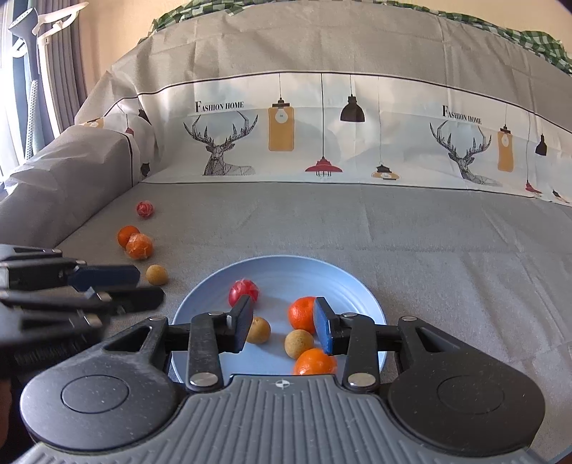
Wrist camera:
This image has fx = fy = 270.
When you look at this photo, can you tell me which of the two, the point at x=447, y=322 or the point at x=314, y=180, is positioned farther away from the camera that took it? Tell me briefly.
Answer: That would be the point at x=314, y=180.
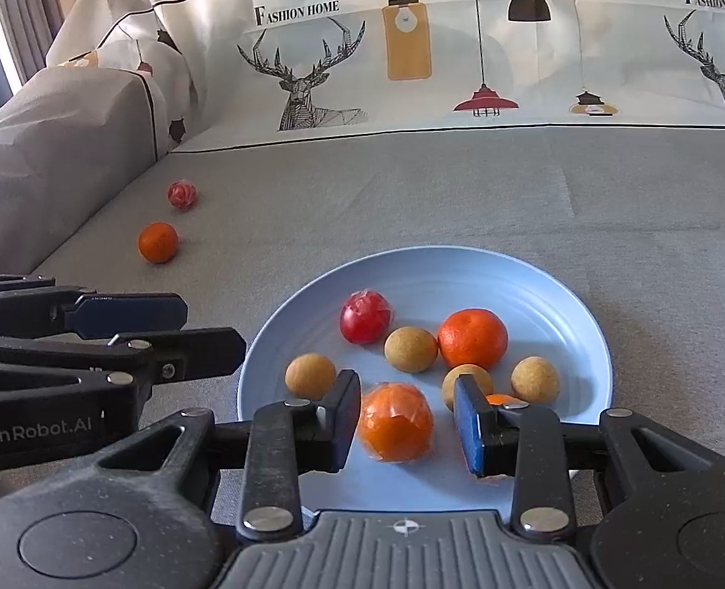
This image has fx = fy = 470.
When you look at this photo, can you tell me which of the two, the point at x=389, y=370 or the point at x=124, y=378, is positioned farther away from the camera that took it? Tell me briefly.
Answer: That would be the point at x=389, y=370.
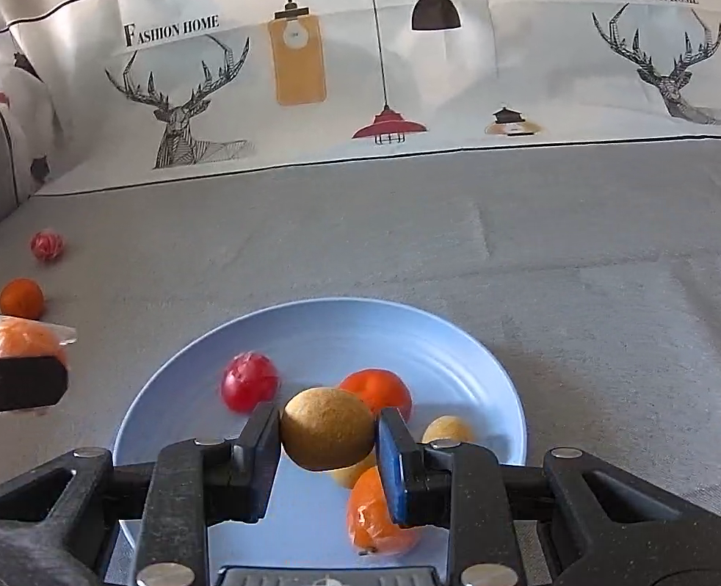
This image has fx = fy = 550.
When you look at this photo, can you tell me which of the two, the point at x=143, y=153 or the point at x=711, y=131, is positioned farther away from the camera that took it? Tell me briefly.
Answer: That would be the point at x=143, y=153.
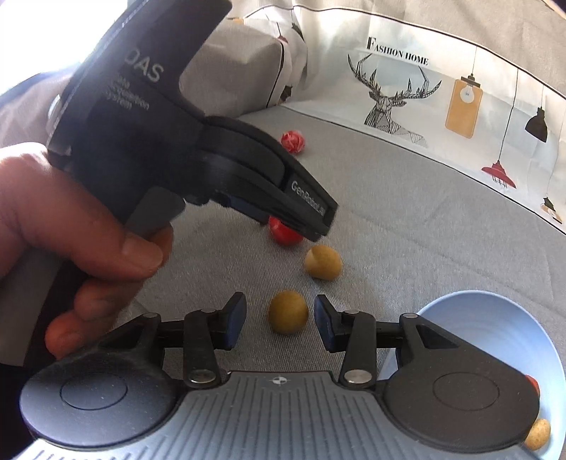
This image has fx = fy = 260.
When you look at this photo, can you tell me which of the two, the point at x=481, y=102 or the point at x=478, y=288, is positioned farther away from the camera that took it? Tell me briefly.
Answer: That would be the point at x=481, y=102.
